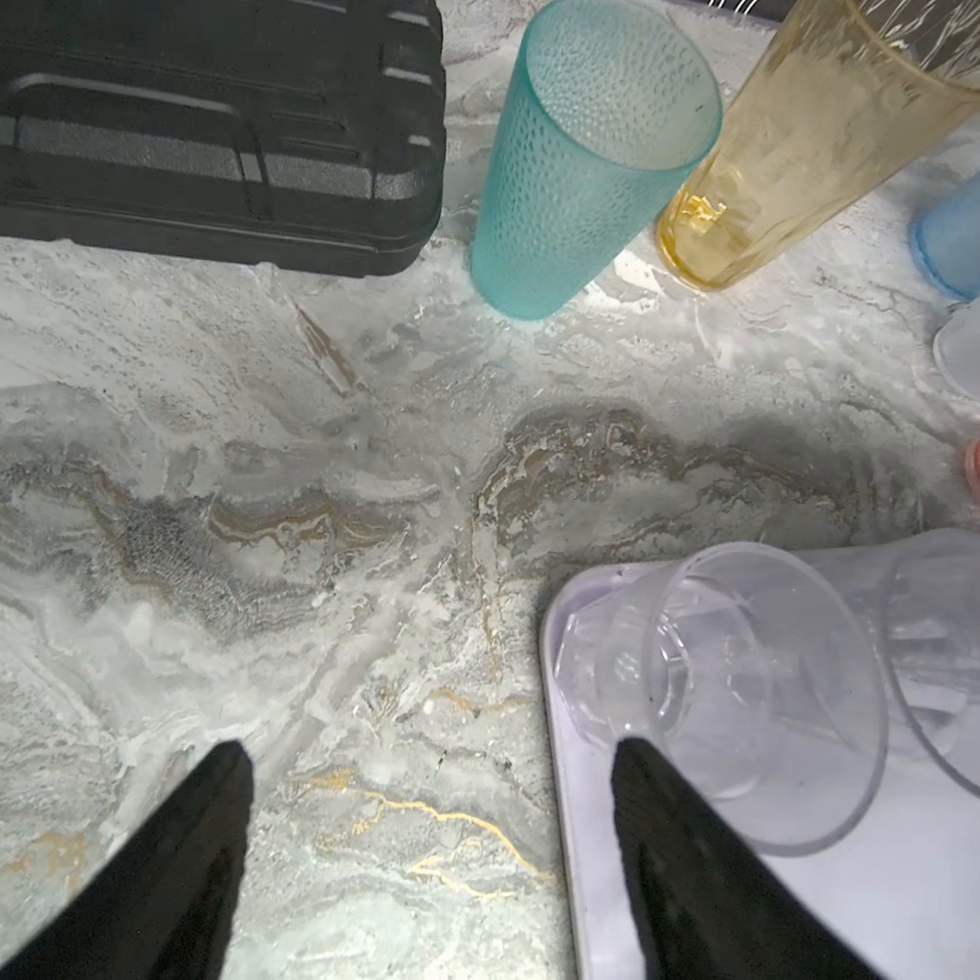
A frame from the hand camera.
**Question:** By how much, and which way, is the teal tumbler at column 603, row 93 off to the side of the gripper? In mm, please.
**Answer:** About 71 millimetres right.

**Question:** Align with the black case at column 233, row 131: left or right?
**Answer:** It's left for the black case at column 233, row 131.

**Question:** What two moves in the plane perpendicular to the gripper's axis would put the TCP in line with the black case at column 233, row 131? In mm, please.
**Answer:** Go 80 millimetres left and 100 millimetres up.

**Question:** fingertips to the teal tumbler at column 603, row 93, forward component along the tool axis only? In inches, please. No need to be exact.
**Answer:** The teal tumbler at column 603, row 93 is 8 inches ahead.

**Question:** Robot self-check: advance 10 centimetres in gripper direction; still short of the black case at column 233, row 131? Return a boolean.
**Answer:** True

